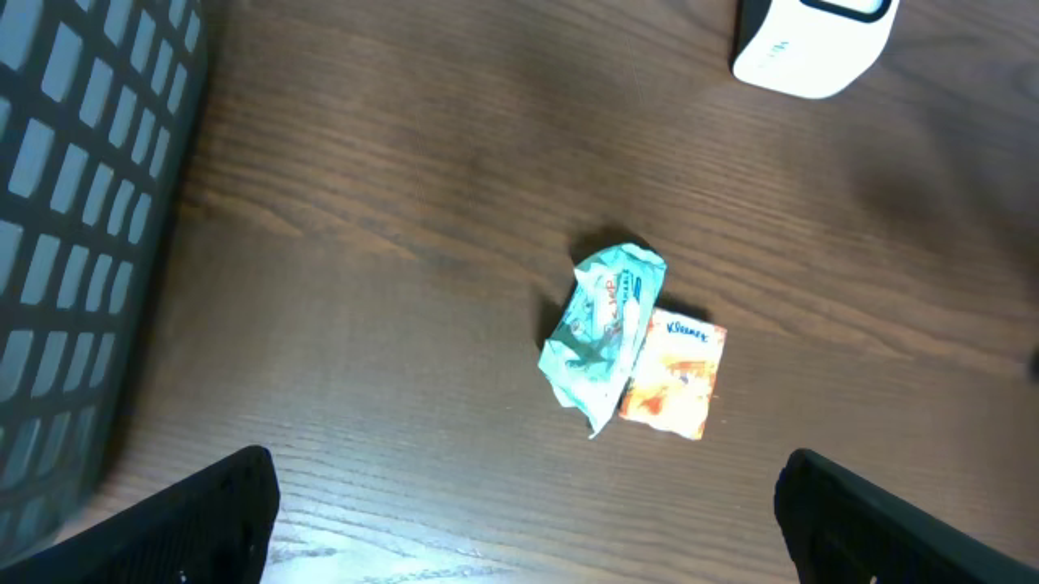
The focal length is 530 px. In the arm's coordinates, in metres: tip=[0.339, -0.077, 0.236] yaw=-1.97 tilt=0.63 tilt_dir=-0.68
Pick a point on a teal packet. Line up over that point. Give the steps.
Teal packet: pixel (593, 346)
Where the gripper would land: (443, 401)
Gap right in the picture ≈ 0.086 m
Gap up in the picture ≈ 0.035 m
Picture right, in the arm's axes = (cos(yaw), sin(yaw)) = (cos(-1.97), sin(-1.97)) = (-0.389, -0.921)
Picture up, in the arm's axes = (-sin(yaw), cos(yaw)) = (0.921, -0.389)
Move = gap right * picture right + gap up * picture up = 0.086 * (-0.389, -0.921) + 0.035 * (0.921, -0.389) = (-0.001, -0.093) m
Goal = tip + move = (0.339, -0.077) + (-0.001, -0.093) = (0.338, -0.170) m
Distance to move = sqrt((-0.001)^2 + (-0.093)^2) = 0.093 m
Lined up before moving (within 0.02 m)? 0.093 >= 0.02, so no
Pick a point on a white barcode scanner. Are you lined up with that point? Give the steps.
White barcode scanner: pixel (809, 41)
Where the gripper would land: (443, 401)
Gap right in the picture ≈ 0.236 m
Gap up in the picture ≈ 0.244 m
Picture right, in the arm's axes = (cos(yaw), sin(yaw)) = (cos(-1.97), sin(-1.97)) = (-0.389, -0.921)
Picture up, in the arm's axes = (-sin(yaw), cos(yaw)) = (0.921, -0.389)
Move = gap right * picture right + gap up * picture up = 0.236 * (-0.389, -0.921) + 0.244 * (0.921, -0.389) = (0.133, -0.312) m
Goal = tip + move = (0.339, -0.077) + (0.133, -0.312) = (0.472, -0.389) m
Distance to move = sqrt(0.133^2 + (-0.312)^2) = 0.339 m
Lined up (within 0.02 m)? 0.339 >= 0.02, so no
